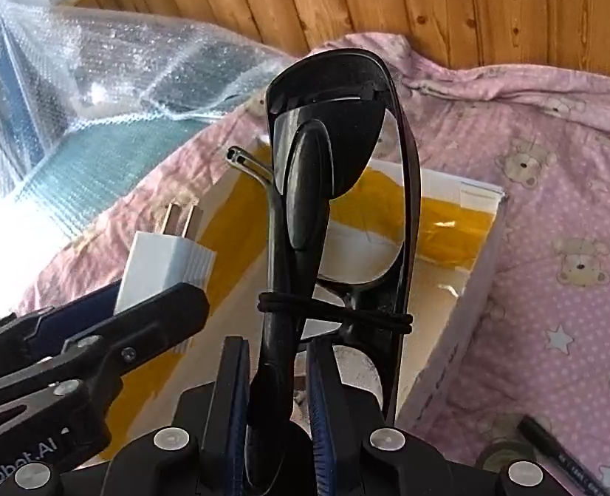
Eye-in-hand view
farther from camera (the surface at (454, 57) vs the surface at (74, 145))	The surface at (74, 145).
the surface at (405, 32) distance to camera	0.544 metres.
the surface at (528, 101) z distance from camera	0.483 metres.
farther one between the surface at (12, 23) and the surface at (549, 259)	The surface at (12, 23).
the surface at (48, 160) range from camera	0.800 metres.
